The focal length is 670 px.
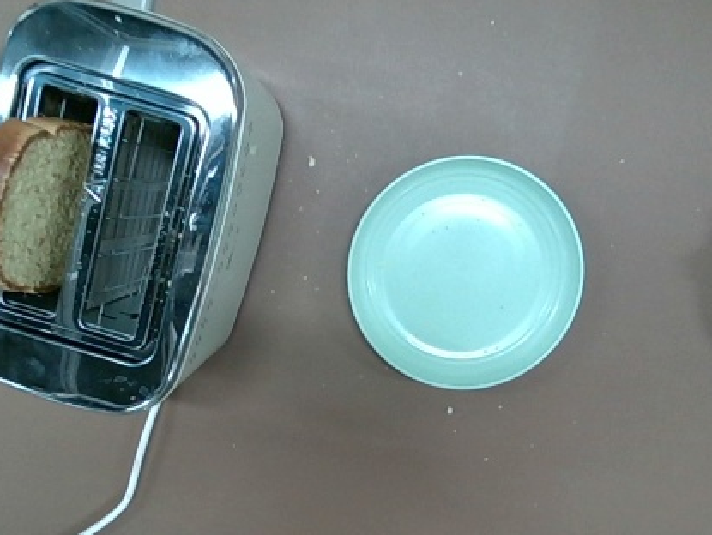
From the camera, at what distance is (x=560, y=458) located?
60.1 cm

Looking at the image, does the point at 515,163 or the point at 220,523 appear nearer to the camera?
the point at 515,163

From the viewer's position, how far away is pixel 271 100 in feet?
1.743

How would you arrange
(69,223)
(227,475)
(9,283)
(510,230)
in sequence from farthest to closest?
1. (227,475)
2. (510,230)
3. (69,223)
4. (9,283)

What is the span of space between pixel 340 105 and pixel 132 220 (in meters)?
0.217

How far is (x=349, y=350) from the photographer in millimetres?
598

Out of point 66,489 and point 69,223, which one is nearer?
point 69,223

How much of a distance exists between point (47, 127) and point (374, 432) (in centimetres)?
37.4

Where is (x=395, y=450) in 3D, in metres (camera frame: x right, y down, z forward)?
(0.037, 0.169, 0.606)

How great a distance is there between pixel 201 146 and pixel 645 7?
39.1cm

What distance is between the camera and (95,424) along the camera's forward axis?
0.613 m

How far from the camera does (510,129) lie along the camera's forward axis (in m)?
0.573

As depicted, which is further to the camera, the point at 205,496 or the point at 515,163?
the point at 205,496

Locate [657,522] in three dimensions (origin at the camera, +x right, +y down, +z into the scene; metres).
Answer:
(0.283, 0.239, 0.604)

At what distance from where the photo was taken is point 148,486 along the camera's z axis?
2.026ft

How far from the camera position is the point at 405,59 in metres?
0.570

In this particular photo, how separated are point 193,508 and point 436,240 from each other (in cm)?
34.1

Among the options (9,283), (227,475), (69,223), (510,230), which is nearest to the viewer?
(9,283)

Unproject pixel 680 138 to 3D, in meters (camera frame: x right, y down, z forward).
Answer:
(0.273, -0.109, 0.570)

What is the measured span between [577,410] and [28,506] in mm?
531

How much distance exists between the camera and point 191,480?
61.5 cm

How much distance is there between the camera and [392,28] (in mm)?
568

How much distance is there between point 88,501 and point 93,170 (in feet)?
1.219
